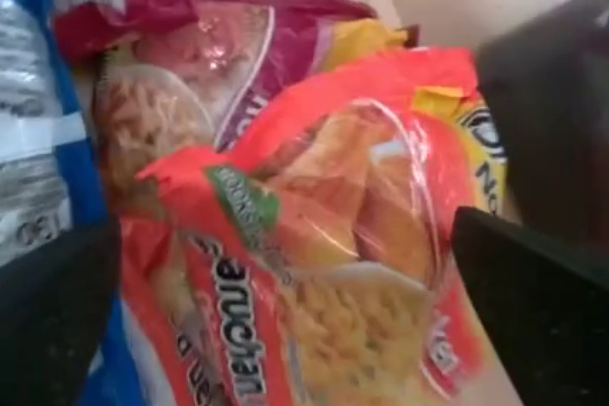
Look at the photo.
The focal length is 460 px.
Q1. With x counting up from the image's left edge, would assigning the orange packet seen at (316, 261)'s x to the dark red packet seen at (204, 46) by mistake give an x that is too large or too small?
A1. Too large.

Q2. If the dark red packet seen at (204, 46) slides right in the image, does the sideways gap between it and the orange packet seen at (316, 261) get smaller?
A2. Yes.

